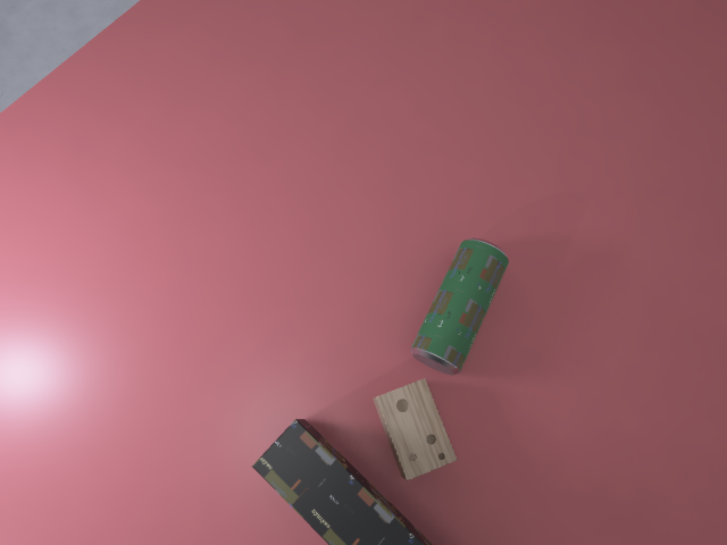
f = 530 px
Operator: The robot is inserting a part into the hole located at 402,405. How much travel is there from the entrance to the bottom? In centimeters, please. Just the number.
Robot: 0.6
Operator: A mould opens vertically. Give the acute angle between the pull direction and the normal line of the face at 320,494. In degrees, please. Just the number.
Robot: 0
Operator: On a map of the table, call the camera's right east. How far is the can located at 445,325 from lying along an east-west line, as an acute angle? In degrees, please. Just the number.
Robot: 63
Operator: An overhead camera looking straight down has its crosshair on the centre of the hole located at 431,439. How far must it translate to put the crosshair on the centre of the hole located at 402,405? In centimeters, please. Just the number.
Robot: 4.0
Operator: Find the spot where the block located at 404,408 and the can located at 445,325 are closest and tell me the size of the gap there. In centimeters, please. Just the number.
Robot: 1.7
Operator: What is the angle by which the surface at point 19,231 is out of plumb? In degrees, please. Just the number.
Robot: 90
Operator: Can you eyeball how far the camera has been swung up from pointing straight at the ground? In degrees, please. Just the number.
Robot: 16
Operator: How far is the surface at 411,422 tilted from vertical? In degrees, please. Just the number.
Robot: 90
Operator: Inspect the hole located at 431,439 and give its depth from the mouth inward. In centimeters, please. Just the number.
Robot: 1.0
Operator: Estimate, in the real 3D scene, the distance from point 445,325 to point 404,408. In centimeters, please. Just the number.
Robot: 8.8
